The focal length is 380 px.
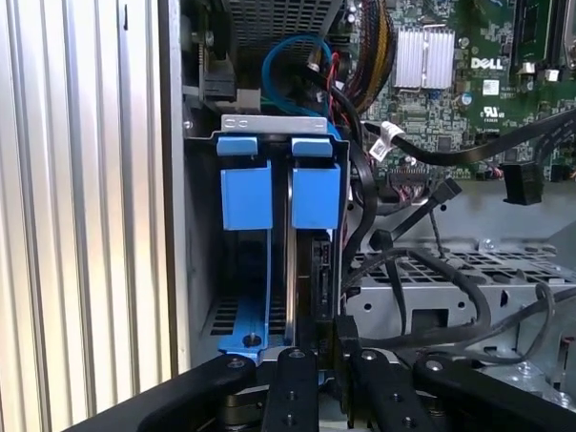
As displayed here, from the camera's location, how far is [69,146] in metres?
0.298

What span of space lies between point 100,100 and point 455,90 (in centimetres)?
27.7

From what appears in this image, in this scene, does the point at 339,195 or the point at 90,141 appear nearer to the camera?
the point at 339,195

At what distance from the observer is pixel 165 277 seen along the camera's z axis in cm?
32.0

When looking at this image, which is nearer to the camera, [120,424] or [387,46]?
[120,424]

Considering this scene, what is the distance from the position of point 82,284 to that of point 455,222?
321mm

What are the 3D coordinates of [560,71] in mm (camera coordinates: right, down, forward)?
(207, -110, 279)

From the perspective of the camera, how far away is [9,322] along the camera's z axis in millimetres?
316

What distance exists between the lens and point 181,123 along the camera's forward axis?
0.472 ft

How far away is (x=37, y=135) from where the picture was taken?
29.5 centimetres

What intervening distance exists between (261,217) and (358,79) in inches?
4.74

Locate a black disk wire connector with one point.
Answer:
[322,278]

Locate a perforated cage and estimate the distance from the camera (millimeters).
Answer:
[276,5], 166 millimeters

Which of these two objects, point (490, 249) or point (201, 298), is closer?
point (201, 298)

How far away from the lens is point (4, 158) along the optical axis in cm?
29.6

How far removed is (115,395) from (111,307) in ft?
0.268

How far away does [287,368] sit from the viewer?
0.105 meters

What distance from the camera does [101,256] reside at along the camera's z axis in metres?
0.313

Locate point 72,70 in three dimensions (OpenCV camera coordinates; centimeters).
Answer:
(-16.7, -11.3, 29.0)
